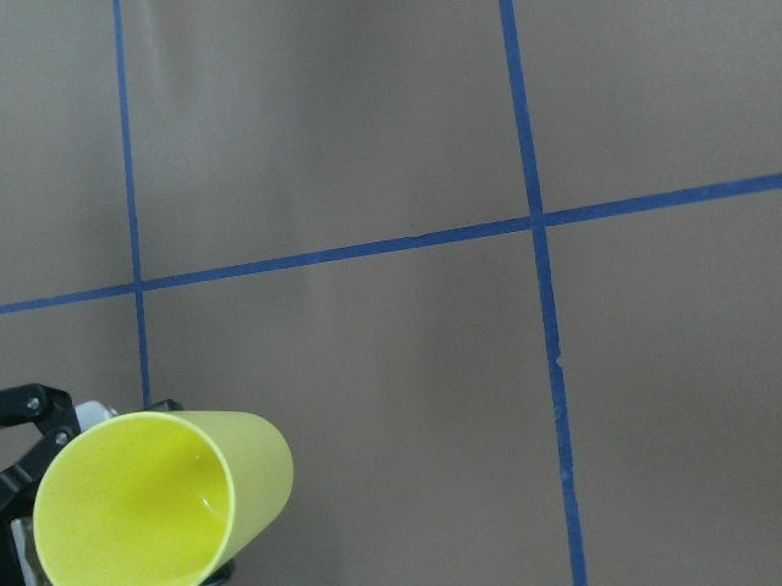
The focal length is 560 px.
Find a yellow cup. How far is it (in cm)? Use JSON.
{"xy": [153, 497], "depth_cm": 24.7}
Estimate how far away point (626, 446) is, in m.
0.386
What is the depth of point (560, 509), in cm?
40.3
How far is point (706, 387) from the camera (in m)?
0.368
